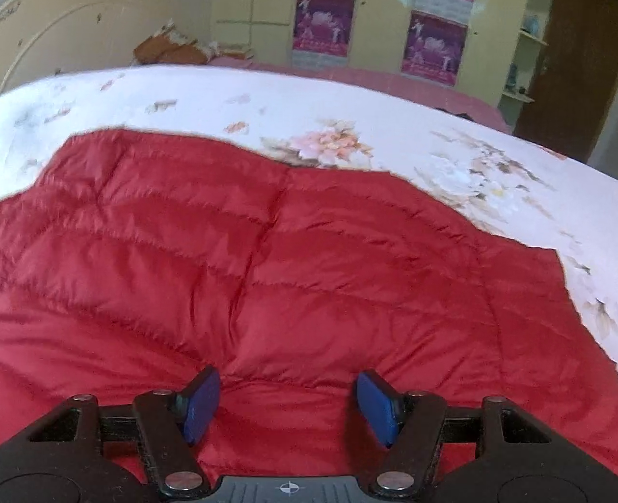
Find the depth of pixel <465, 182>. Measure in inches. Just the number.
15.5

How far would I have to move to get from pixel <470, 178> to pixel <307, 359> in a straight line? Measure in inches. Just the number.
13.3

distance from pixel <421, 376> to pixel <465, 182>? Measure in inches. Just the number.
11.6

